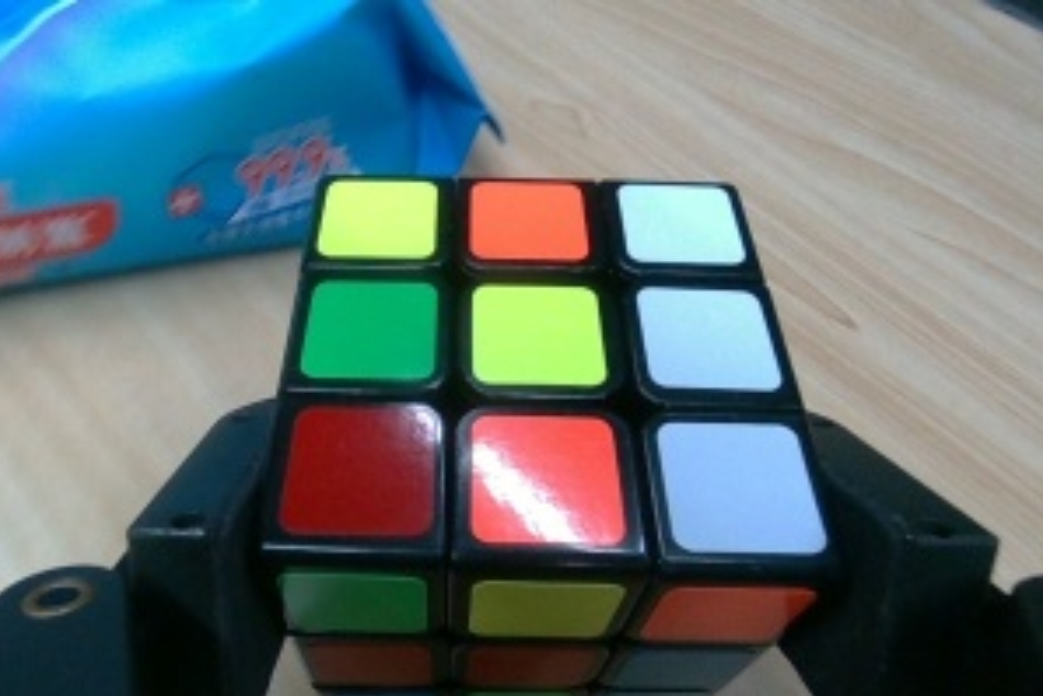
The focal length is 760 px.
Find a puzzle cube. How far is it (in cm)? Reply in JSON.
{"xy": [540, 438], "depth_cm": 6.9}
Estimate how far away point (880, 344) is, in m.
0.185
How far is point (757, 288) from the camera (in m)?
0.079
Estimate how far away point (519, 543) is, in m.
0.064
